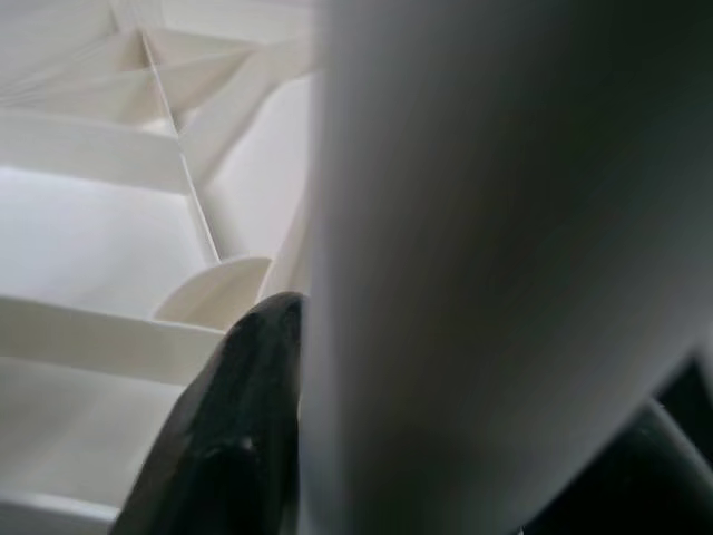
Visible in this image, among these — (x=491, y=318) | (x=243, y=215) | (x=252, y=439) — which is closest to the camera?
(x=252, y=439)

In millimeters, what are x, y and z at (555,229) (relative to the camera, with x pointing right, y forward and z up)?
(38, 85, 6)

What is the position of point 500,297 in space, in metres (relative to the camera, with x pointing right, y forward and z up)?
(0.025, 0.079, -0.006)

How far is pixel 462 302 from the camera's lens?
0.079 m

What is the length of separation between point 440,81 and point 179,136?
0.587ft

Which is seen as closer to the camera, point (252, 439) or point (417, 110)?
point (252, 439)

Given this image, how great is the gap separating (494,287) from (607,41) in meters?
0.058

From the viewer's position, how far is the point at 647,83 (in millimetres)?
93

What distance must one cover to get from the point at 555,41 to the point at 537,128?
0.019 m

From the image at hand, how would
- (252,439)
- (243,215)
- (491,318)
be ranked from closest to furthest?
(252,439)
(491,318)
(243,215)

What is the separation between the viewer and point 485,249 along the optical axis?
83mm

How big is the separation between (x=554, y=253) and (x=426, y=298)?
0.026 metres

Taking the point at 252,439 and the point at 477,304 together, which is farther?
the point at 477,304

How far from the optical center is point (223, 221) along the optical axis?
0.200 metres

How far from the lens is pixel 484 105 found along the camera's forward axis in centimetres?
9.4

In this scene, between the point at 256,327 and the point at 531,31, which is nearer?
the point at 256,327

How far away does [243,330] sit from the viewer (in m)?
0.067

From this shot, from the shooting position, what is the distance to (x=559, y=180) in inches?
3.46

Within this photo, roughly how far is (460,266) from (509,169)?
23mm

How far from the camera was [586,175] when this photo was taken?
90 mm

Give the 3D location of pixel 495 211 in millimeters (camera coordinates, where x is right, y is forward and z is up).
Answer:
(26, 86, 9)

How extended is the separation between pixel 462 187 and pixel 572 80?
3.2 cm

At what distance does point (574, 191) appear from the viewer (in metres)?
0.088
